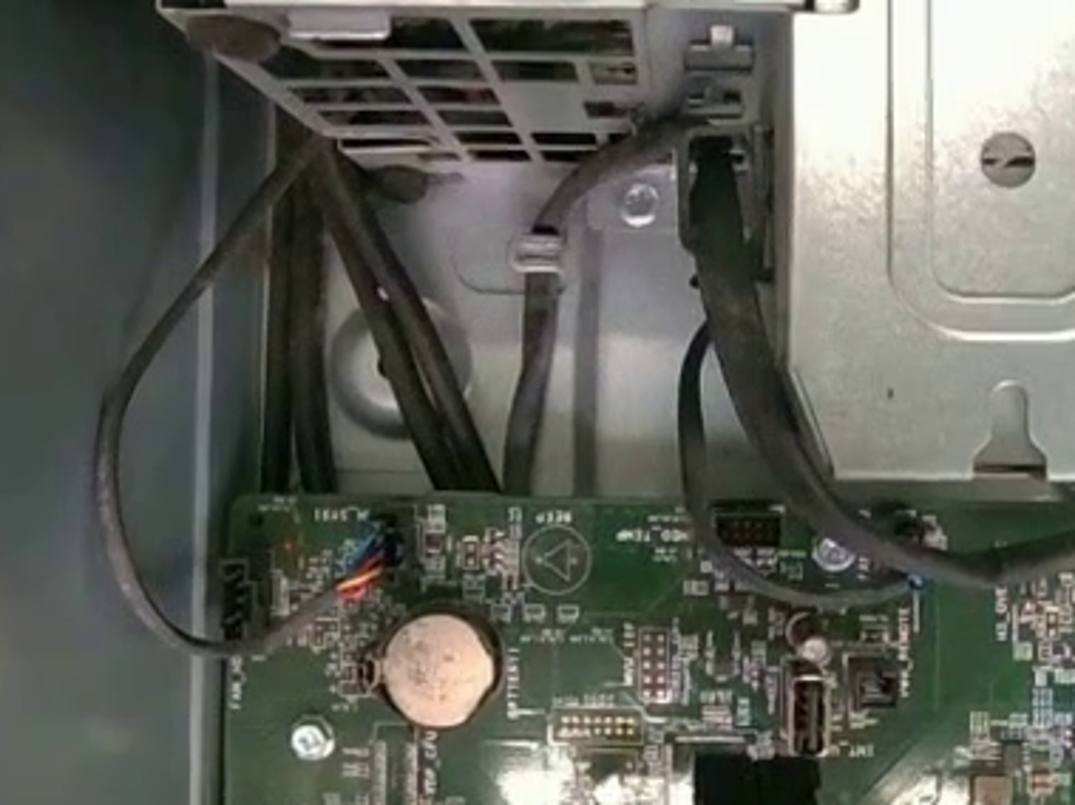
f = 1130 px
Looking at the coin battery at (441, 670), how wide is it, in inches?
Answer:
0.7 inches
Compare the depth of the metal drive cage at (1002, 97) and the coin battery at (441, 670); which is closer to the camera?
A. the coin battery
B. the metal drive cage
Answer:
B. the metal drive cage
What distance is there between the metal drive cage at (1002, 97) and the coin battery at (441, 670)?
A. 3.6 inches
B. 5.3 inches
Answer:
B. 5.3 inches
